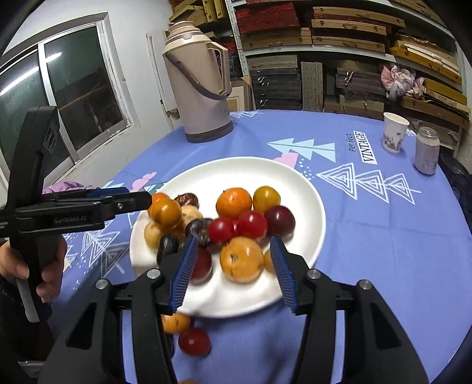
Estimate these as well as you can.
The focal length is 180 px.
Comparing the red fruit at column 195, row 341 and the tall flask, the more distant object is the tall flask.
Width-wise, the orange-yellow fruit at column 242, row 258 comes in at 4.4 centimeters.
The estimated depth of the orange-yellow fruit at column 242, row 258 from the camera is 16.1 centimeters.
